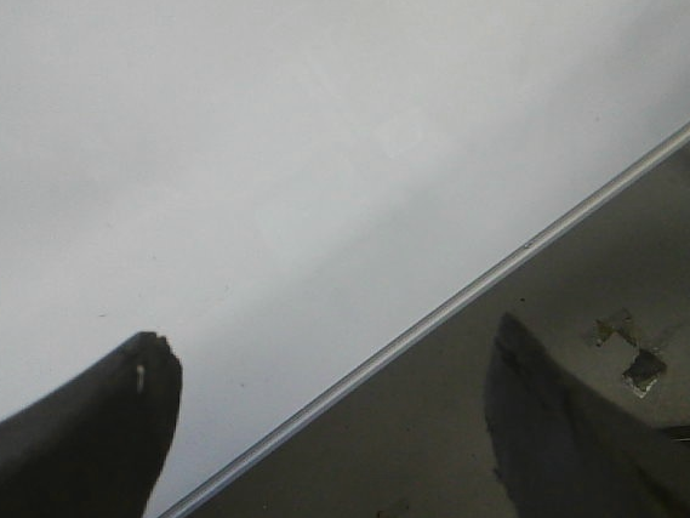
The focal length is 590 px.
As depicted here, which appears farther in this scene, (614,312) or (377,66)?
(614,312)

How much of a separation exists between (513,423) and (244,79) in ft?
0.88

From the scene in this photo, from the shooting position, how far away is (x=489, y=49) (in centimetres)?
38.3

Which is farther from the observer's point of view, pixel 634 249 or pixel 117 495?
pixel 634 249

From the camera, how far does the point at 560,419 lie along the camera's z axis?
0.09m

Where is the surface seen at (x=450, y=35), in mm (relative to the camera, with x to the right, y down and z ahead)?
(65, -138, 367)

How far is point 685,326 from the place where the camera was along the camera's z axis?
1111mm

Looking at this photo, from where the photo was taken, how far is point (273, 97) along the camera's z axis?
33.7 centimetres

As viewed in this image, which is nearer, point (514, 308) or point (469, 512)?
point (469, 512)

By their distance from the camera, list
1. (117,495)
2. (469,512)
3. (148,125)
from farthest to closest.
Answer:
(469,512) > (148,125) > (117,495)

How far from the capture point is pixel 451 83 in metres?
0.38

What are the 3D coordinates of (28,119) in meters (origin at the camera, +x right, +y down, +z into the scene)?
(-0.155, -0.068, 0.288)

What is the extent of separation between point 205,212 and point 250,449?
0.699 ft

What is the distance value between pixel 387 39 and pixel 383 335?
0.749 feet

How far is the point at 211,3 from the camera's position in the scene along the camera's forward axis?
29.9 centimetres

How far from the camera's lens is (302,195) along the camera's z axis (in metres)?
0.38

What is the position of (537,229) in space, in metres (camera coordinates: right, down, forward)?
(0.157, -0.024, 0.489)

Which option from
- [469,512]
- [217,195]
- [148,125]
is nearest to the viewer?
[148,125]

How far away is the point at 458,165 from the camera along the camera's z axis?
0.42 meters

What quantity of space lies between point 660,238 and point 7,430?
127.3 cm

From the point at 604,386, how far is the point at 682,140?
70.6 centimetres

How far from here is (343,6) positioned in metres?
0.33

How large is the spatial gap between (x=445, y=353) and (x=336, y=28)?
2.989 ft
